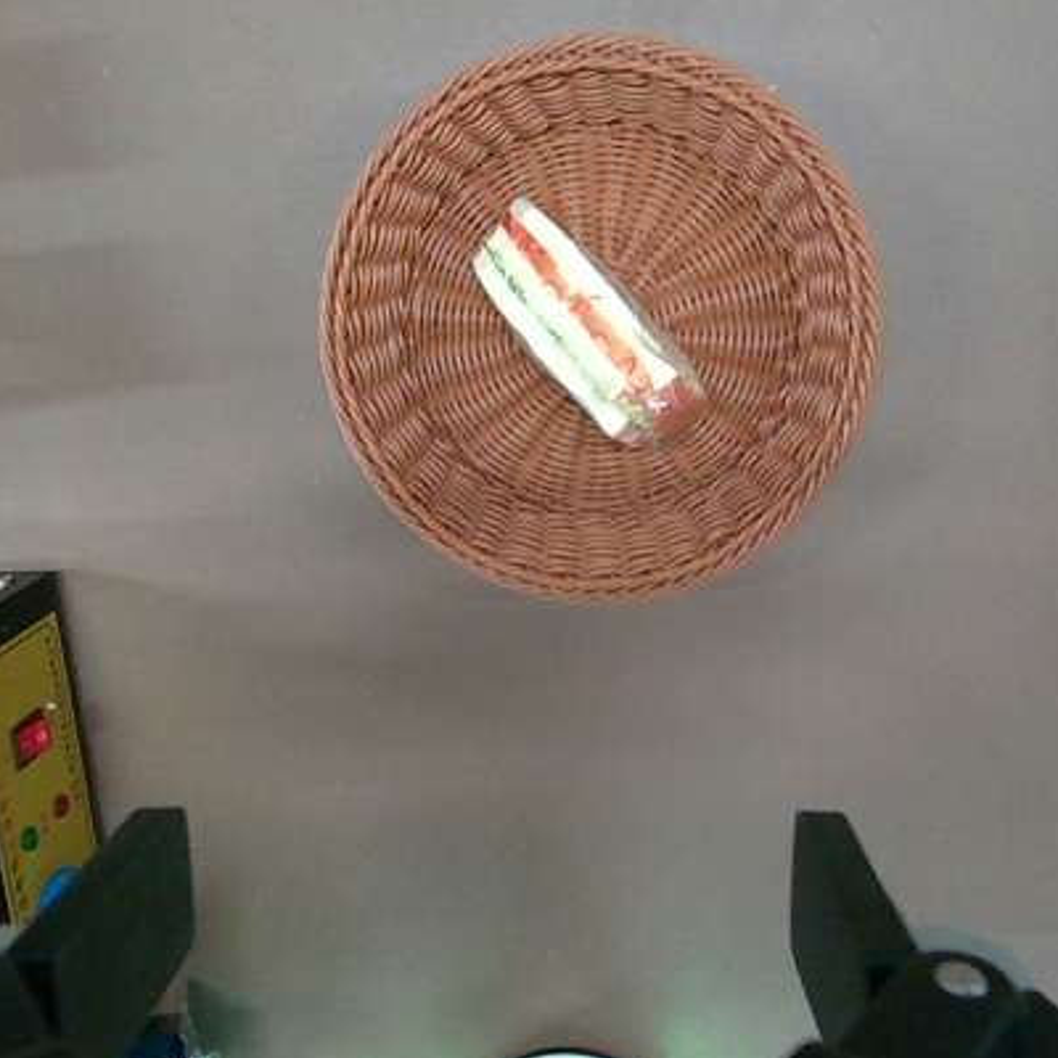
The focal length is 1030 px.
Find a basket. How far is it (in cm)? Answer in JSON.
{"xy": [678, 167], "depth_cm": 55.4}
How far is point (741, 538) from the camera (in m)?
0.563
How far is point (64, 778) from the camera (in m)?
0.636
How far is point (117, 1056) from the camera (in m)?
0.126
